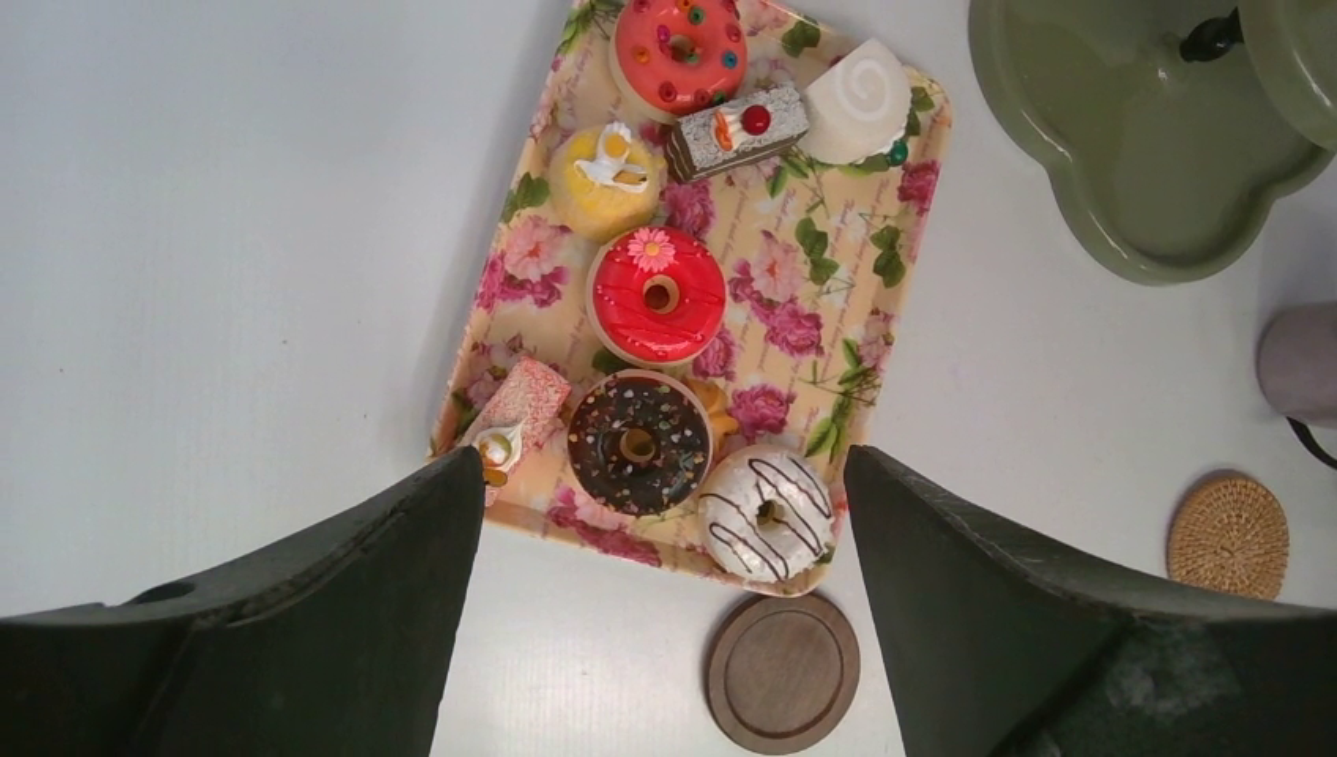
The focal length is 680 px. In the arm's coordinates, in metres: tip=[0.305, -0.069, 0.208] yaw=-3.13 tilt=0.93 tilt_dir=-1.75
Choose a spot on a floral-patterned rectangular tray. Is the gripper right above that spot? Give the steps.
Floral-patterned rectangular tray: at (809, 227)
Spot straight below the gripper: (581, 431)
Gap right in the image: about 0.127 m
Gap up in the image: about 0.107 m
Image right, in the arm's axes = (cos(yaw), sin(yaw)) = (cos(-3.13), sin(-3.13)) = (-1.000, -0.012)
Image up, in the arm's axes = (-sin(yaw), cos(yaw)) = (0.012, -1.000)
Move = gap right * image right + gap up * image up = 0.127 * (-1.000, -0.012) + 0.107 * (0.012, -1.000) = (-0.126, -0.109) m
New position = tip + move = (0.305, -0.069) + (-0.126, -0.109) = (0.179, -0.178) m
Distance to move = sqrt((-0.126)^2 + (-0.109)^2) = 0.167 m
Lined up (within 0.02 m)? 0.167 >= 0.02, so no
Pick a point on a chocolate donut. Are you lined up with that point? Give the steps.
Chocolate donut: at (637, 432)
Spot straight below the gripper: (581, 431)
Gap right in the image: about 0.028 m
Gap up in the image: about -0.001 m
Image right, in the arm's axes = (cos(yaw), sin(yaw)) = (cos(-3.13), sin(-3.13)) = (-1.000, -0.012)
Image up, in the arm's axes = (-sin(yaw), cos(yaw)) = (0.012, -1.000)
Move = gap right * image right + gap up * image up = 0.028 * (-1.000, -0.012) + (-0.001) * (0.012, -1.000) = (-0.028, 0.001) m
New position = tip + move = (0.305, -0.069) + (-0.028, 0.001) = (0.277, -0.068) m
Distance to move = sqrt((-0.028)^2 + 0.001^2) = 0.028 m
Lined up (within 0.02 m)? 0.028 >= 0.02, so no
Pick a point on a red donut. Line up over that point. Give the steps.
Red donut: at (656, 279)
Spot straight below the gripper: (581, 431)
Gap right in the image: about 0.037 m
Gap up in the image: about 0.072 m
Image right, in the arm's axes = (cos(yaw), sin(yaw)) = (cos(-3.13), sin(-3.13)) = (-1.000, -0.012)
Image up, in the arm's axes = (-sin(yaw), cos(yaw)) = (0.012, -1.000)
Move = gap right * image right + gap up * image up = 0.037 * (-1.000, -0.012) + 0.072 * (0.012, -1.000) = (-0.036, -0.072) m
New position = tip + move = (0.305, -0.069) + (-0.036, -0.072) = (0.269, -0.141) m
Distance to move = sqrt((-0.036)^2 + (-0.072)^2) = 0.080 m
Lined up before moving (within 0.02 m)? 0.080 >= 0.02, so no
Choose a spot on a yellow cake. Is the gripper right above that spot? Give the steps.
Yellow cake: at (606, 169)
Spot straight below the gripper: (581, 431)
Gap right in the image: about 0.010 m
Gap up in the image: about 0.119 m
Image right, in the arm's axes = (cos(yaw), sin(yaw)) = (cos(-3.13), sin(-3.13)) = (-1.000, -0.012)
Image up, in the arm's axes = (-sin(yaw), cos(yaw)) = (0.012, -1.000)
Move = gap right * image right + gap up * image up = 0.010 * (-1.000, -0.012) + 0.119 * (0.012, -1.000) = (-0.009, -0.119) m
New position = tip + move = (0.305, -0.069) + (-0.009, -0.119) = (0.296, -0.188) m
Distance to move = sqrt((-0.009)^2 + (-0.119)^2) = 0.119 m
Lined up (within 0.02 m)? 0.119 >= 0.02, so no
